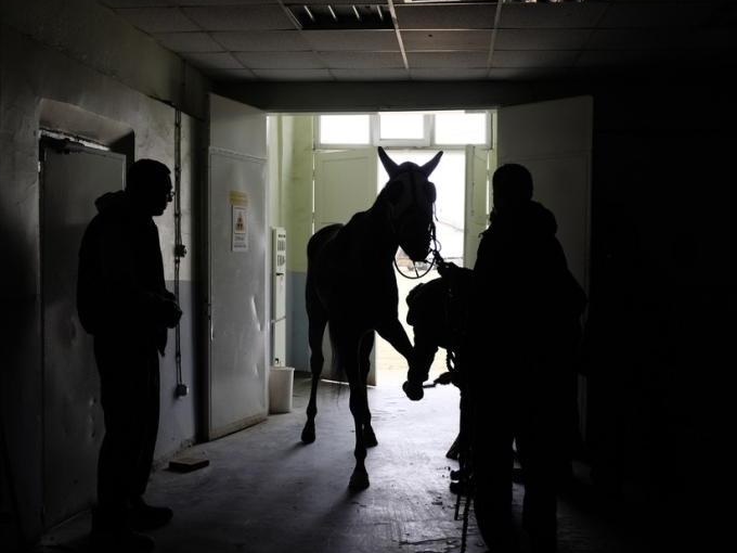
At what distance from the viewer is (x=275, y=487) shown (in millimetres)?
4067

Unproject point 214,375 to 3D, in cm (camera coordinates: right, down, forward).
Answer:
(-120, 77, 518)

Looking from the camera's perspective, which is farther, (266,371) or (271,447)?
(266,371)

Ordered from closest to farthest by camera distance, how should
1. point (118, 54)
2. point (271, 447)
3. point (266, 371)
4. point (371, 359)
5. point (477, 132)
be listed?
point (118, 54) → point (271, 447) → point (266, 371) → point (371, 359) → point (477, 132)

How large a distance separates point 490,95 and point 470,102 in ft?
0.57

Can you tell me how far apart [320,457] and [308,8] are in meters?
3.01

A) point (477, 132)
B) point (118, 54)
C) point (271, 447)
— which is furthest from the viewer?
point (477, 132)

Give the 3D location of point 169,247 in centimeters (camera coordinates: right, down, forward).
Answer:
(-141, -20, 473)

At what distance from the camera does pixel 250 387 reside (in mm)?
5687

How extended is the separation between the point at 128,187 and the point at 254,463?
7.64 feet

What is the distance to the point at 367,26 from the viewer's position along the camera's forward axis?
444cm

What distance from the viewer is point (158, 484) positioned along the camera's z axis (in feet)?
13.5

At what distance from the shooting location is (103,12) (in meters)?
3.96

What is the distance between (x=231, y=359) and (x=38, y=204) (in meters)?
2.50

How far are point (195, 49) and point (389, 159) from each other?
71.2 inches

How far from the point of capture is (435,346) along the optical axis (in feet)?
12.9

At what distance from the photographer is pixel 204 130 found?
202 inches

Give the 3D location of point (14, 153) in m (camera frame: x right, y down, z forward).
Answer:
(-1.58, -0.55, 2.97)

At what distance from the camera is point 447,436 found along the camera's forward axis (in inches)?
211

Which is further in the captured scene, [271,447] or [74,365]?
[271,447]

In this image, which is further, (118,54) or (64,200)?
(118,54)

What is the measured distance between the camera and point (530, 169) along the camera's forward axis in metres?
5.37

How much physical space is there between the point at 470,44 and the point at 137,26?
7.48ft
